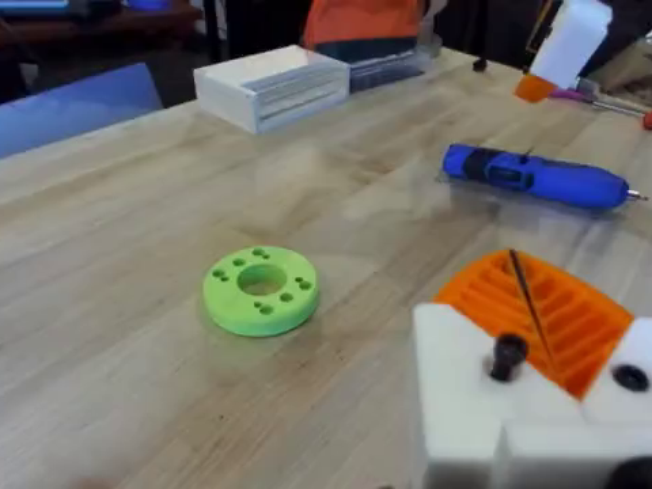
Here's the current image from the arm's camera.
The object referred to as the white box is roughly 0.210 meters long.
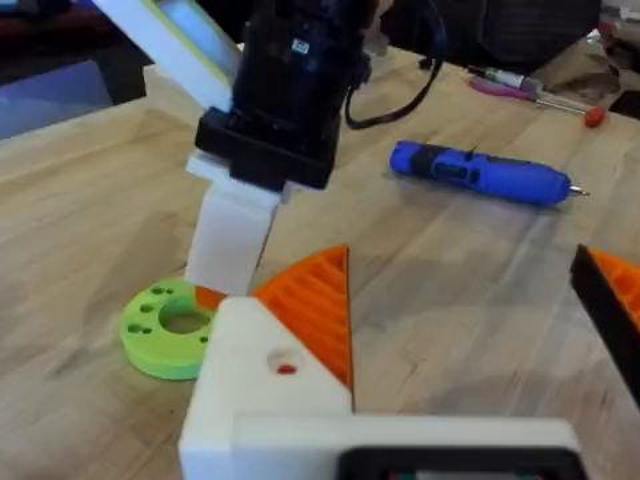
The object referred to as the blue screwdriver is roughly 0.233 meters long.
